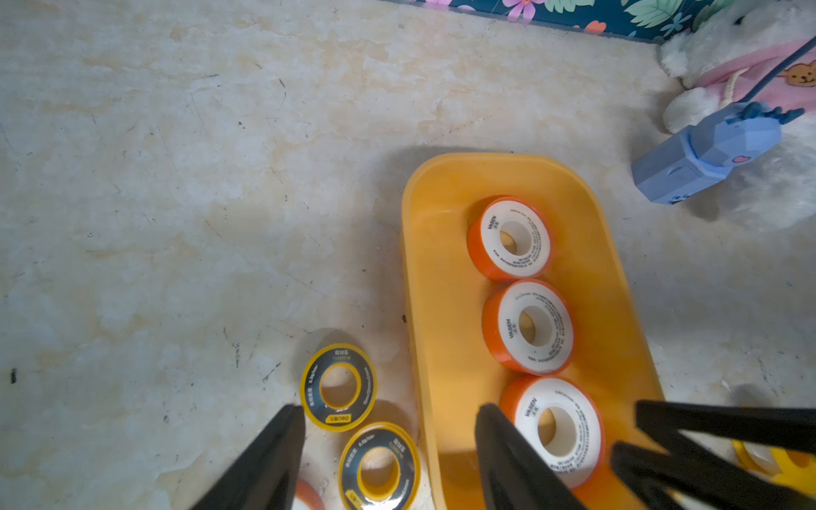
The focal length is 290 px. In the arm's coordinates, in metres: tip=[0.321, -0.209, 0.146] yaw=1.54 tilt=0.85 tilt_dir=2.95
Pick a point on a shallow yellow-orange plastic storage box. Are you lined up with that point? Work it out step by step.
Shallow yellow-orange plastic storage box: at (454, 185)
Going straight down, the gripper lands at: (367, 394)
Offset right in the image ≈ 0.065 m
Offset up in the image ≈ 0.151 m
Image right, in the arm's axes = (cos(yaw), sin(yaw)) = (cos(1.54), sin(1.54)) = (0.031, 1.000)
Image up, in the arm's axes = (-sin(yaw), cos(yaw)) = (-1.000, 0.031)
Move = offset right · image right + offset up · image up = 0.065 · (0.031, 1.000) + 0.151 · (-1.000, 0.031) = (-0.149, 0.070) m
Target = tip + move = (0.321, -0.209) + (-0.149, 0.070) = (0.172, -0.139) m
Length of the move = √((-0.149)² + 0.070²) = 0.165 m
Lined up (within 0.02 m)? 0.165 ≥ 0.02, so no
